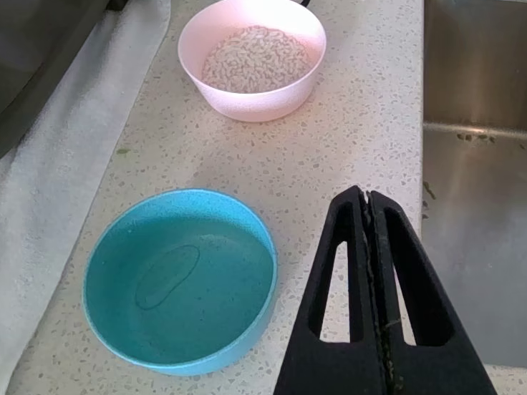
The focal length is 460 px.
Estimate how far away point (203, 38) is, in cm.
42.8
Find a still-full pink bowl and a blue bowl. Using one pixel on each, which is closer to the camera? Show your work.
Still-full pink bowl: at (242, 12), depth ~ 43.6 cm
Blue bowl: at (181, 262), depth ~ 33.2 cm
Comparison: 33.2 < 43.6
Answer: blue bowl
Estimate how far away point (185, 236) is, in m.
0.336
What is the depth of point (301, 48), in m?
0.436
